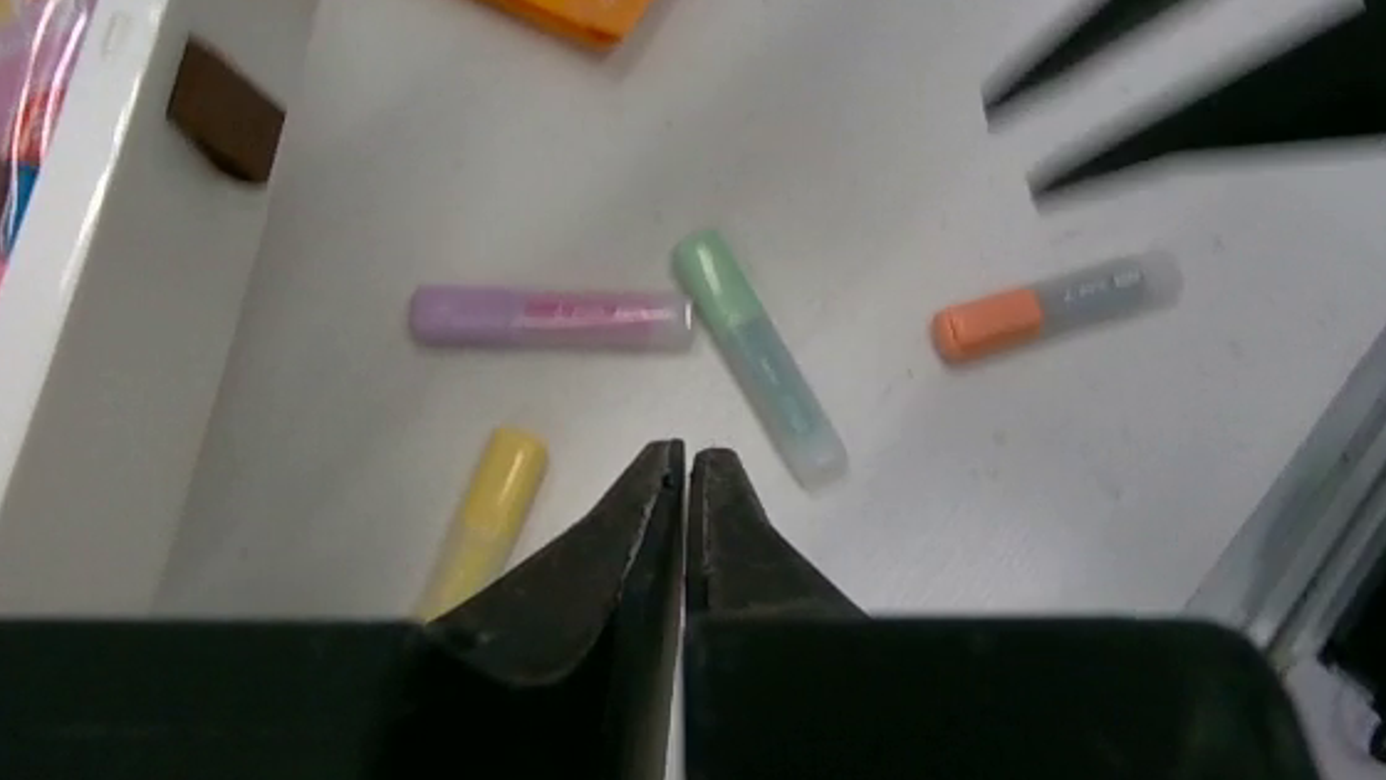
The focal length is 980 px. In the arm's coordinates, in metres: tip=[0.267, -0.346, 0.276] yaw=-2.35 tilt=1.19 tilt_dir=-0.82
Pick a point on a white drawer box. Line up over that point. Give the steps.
White drawer box: pixel (85, 404)
Where the gripper would land: (646, 590)
Offset right in the picture ≈ -0.120 m
Offset up in the picture ≈ 0.021 m
Picture right, in the arm's axes = (cos(yaw), sin(yaw)) = (cos(-2.35), sin(-2.35)) = (-0.703, -0.711)
Picture up, in the arm's axes = (-sin(yaw), cos(yaw)) = (0.711, -0.703)
Move = offset right × picture right + offset up × picture up = -0.120 × (-0.703, -0.711) + 0.021 × (0.711, -0.703) = (0.099, 0.071) m
Target = tip + move = (0.267, -0.346) + (0.099, 0.071) = (0.366, -0.275) m
Distance to move = √(0.099² + 0.071²) = 0.122 m
Already lined up (within 0.02 m)? 0.122 ≥ 0.02, so no
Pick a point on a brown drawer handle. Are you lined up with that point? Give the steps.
Brown drawer handle: pixel (223, 112)
Where the gripper would land: (646, 590)
Offset right in the picture ≈ -0.106 m
Offset up in the picture ≈ 0.091 m
Picture right, in the arm's axes = (cos(yaw), sin(yaw)) = (cos(-2.35), sin(-2.35)) = (-0.703, -0.711)
Picture up, in the arm's axes = (-sin(yaw), cos(yaw)) = (0.711, -0.703)
Move = offset right × picture right + offset up × picture up = -0.106 × (-0.703, -0.711) + 0.091 × (0.711, -0.703) = (0.139, 0.011) m
Target = tip + move = (0.267, -0.346) + (0.139, 0.011) = (0.406, -0.335) m
Distance to move = √(0.139² + 0.011²) = 0.139 m
Lined up (within 0.02 m)? 0.139 ≥ 0.02, so no
